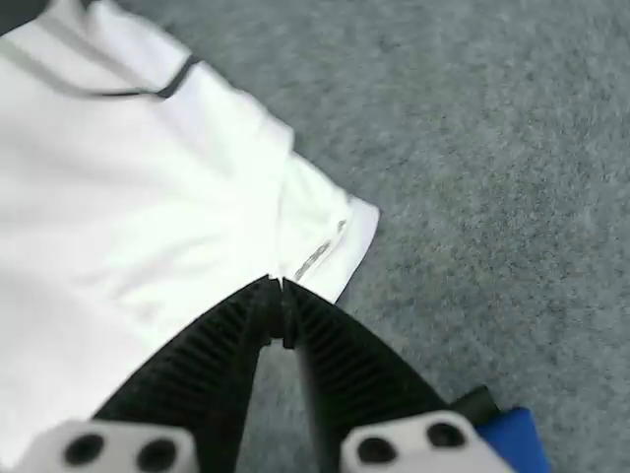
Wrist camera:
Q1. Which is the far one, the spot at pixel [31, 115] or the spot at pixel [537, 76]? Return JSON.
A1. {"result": "spot at pixel [537, 76]"}

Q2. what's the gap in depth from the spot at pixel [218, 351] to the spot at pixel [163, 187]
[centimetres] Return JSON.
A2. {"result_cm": 11.4}

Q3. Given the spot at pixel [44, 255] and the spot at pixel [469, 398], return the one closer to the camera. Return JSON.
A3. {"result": "spot at pixel [44, 255]"}

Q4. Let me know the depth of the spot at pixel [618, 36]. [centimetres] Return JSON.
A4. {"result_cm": 24.1}

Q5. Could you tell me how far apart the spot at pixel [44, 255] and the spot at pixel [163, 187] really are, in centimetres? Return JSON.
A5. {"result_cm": 6.4}

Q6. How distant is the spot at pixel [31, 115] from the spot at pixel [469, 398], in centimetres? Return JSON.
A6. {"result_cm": 27.5}

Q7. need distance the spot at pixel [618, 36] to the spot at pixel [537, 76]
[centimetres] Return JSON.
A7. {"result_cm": 5.2}

